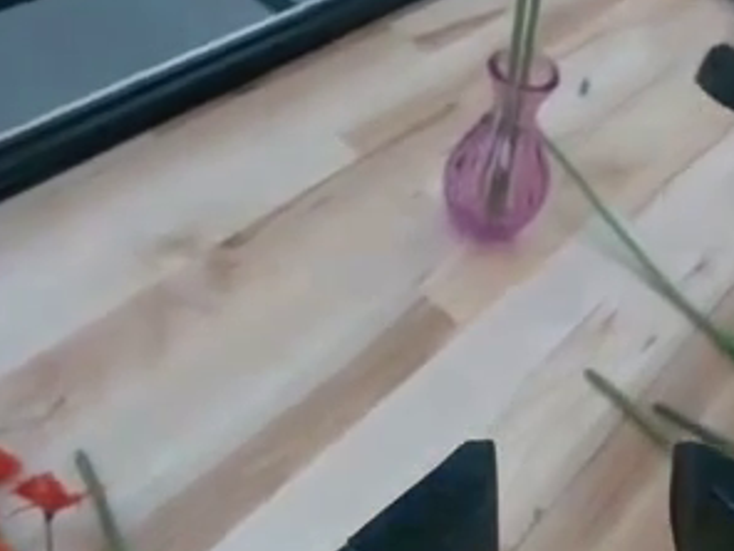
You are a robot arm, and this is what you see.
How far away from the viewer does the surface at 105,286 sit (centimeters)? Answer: 44.3
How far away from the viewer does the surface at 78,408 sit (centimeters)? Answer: 39.7
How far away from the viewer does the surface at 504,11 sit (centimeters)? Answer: 64.6
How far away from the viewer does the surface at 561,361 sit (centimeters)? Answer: 43.2
